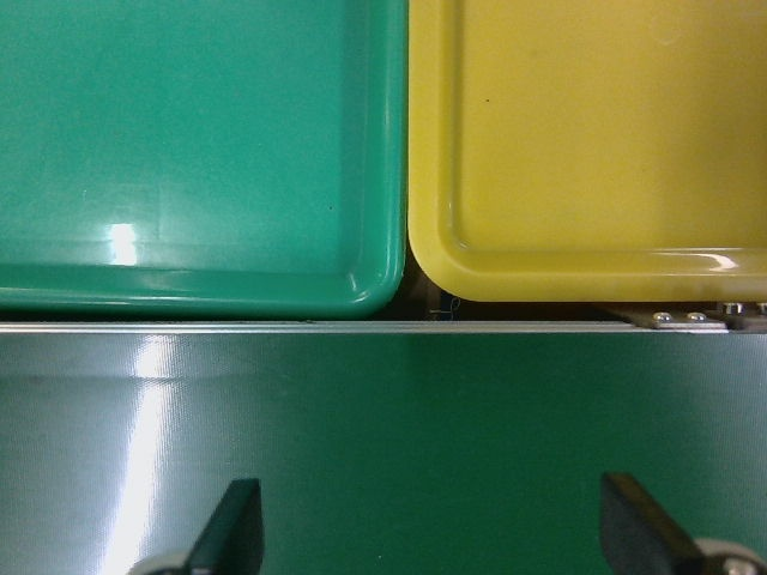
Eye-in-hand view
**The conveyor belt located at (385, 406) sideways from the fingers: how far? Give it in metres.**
Should be 0.012 metres to the left.

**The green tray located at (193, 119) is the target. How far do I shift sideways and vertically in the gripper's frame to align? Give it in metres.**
It's 0.110 metres to the left and 0.129 metres up in the gripper's frame.

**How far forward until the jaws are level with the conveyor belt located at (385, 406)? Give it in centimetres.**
7.0 centimetres ahead.

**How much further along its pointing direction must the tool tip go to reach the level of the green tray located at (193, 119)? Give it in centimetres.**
Estimated 13.8 centimetres.

